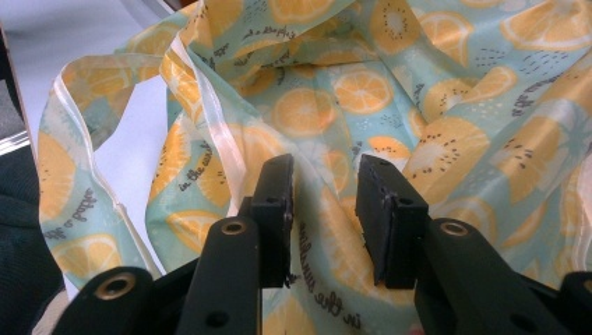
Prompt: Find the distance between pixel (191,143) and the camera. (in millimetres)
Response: 160 millimetres.

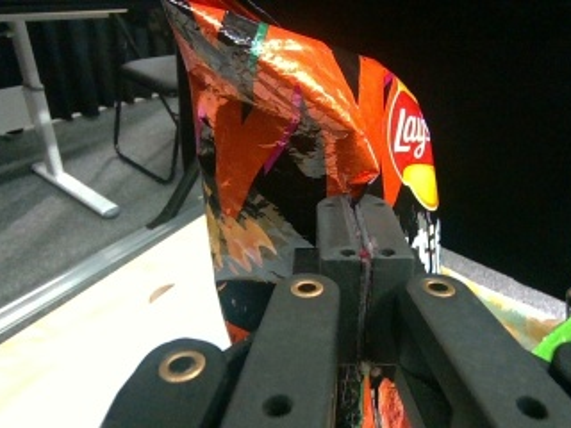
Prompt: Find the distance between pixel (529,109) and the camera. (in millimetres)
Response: 1027 millimetres.

